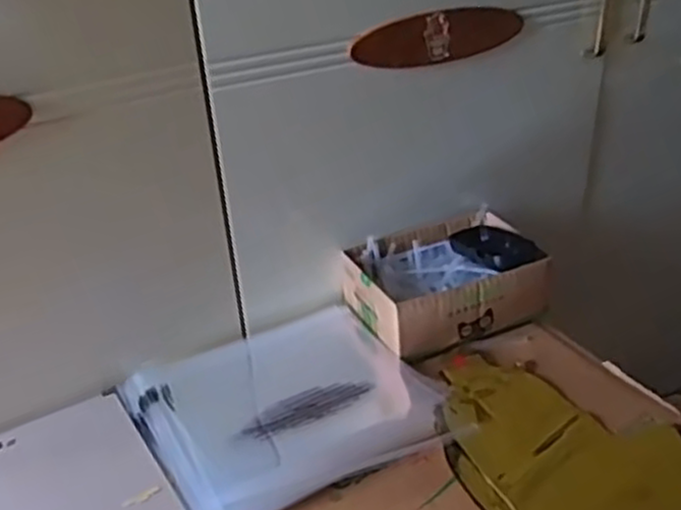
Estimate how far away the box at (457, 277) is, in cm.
79.5
